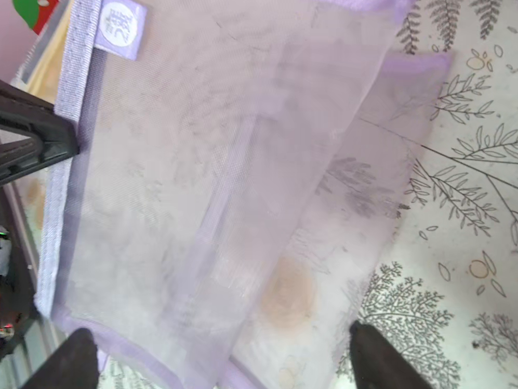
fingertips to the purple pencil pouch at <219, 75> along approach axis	2.7 inches
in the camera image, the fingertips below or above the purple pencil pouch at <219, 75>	below
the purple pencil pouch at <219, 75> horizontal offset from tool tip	left: 0.1 inches
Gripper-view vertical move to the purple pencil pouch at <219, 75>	up
